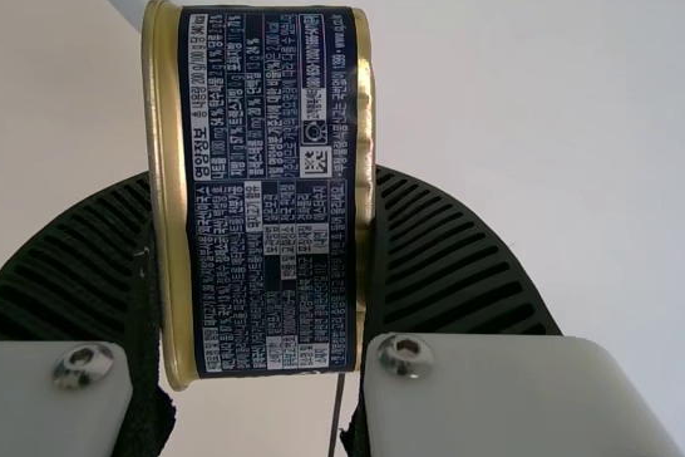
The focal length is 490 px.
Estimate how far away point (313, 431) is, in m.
0.656
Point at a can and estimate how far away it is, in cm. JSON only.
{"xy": [259, 94], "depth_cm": 10.2}
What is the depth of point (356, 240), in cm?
10.8
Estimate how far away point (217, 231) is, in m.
0.105
